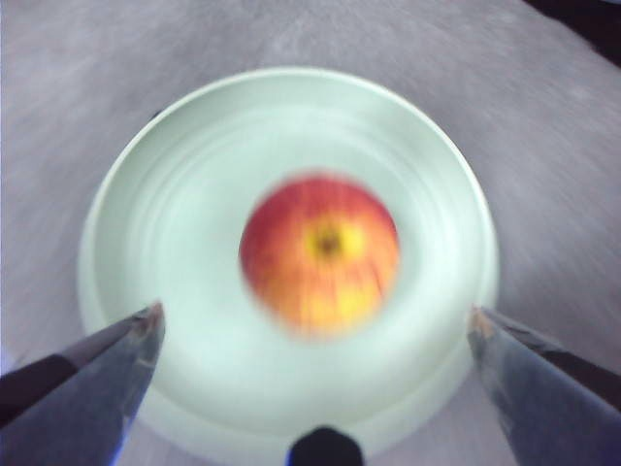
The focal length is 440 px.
**Question:** how wide would u say the apple at [320, 245] is
Answer in cm.
**Answer:** 6.3 cm

**Question:** I'd like the distance from the camera to the green plate at [240, 387]. Answer in cm.
**Answer:** 21.6 cm

**Question:** Could you tell me how far apart the green plate at [240, 387] and the apple at [320, 245] really are (cm)?
**Answer:** 9.5 cm

